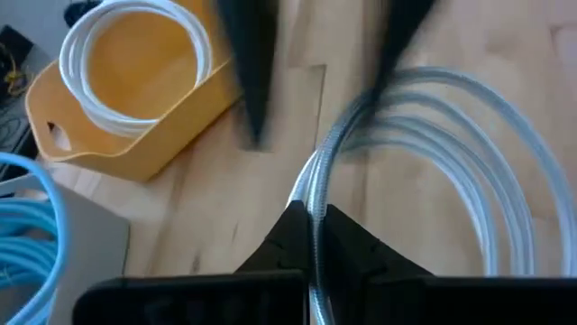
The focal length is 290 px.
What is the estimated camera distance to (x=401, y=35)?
8.3 cm

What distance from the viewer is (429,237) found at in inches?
7.82

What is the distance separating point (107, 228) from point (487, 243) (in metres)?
0.288

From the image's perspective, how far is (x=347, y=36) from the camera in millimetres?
310

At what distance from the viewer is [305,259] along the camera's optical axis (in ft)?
0.217

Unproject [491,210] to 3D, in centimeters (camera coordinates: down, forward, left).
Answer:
(3.0, 18.7, -13.0)

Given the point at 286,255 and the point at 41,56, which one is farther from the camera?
the point at 41,56

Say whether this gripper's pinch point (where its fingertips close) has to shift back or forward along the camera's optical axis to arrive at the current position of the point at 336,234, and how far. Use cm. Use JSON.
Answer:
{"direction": "back", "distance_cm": 3.0}

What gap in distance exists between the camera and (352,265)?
6.4cm

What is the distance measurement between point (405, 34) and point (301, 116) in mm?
199

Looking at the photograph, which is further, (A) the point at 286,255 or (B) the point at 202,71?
(B) the point at 202,71

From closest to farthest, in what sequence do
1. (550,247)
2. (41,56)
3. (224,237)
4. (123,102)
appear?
(550,247) → (224,237) → (123,102) → (41,56)

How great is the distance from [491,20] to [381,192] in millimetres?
198

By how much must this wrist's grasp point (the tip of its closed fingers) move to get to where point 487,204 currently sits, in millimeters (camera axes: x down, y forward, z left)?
(6, 74, -115)

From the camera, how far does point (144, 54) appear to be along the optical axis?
1.076ft

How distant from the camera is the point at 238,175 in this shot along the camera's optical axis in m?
0.271

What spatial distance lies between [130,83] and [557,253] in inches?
16.21

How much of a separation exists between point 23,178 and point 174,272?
139 mm

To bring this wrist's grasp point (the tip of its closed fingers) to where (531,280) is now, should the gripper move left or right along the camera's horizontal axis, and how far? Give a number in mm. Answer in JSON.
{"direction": "right", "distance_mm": 19}

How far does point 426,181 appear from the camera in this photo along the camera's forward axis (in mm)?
216

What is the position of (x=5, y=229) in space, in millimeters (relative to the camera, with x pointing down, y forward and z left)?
(53, 237, 234)

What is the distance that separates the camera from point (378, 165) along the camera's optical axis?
0.235 m

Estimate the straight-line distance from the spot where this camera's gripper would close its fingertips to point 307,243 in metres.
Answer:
0.035

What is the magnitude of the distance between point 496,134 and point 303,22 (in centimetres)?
23.8

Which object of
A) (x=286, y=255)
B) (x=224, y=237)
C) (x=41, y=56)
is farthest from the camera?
(x=41, y=56)

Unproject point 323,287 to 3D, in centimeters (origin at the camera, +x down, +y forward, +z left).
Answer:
(3.7, 8.8, -1.0)

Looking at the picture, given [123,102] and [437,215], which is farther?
[123,102]
